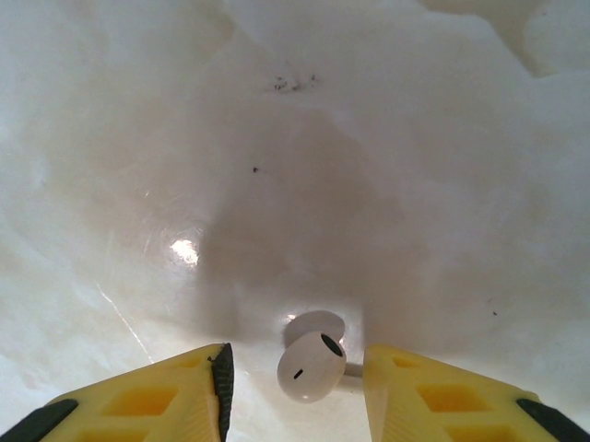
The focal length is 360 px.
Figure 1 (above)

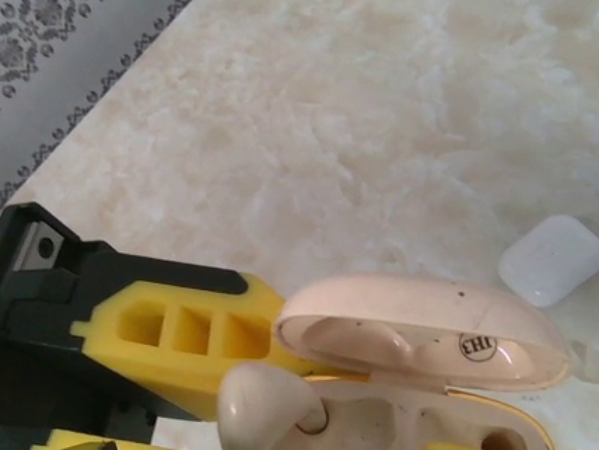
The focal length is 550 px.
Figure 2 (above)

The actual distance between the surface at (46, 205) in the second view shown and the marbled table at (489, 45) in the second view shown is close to forty-three centimetres.
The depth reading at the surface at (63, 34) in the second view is fifty-nine centimetres.
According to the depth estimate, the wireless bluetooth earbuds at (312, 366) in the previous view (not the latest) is nine centimetres from the camera.
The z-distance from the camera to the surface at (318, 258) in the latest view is forty-two centimetres.
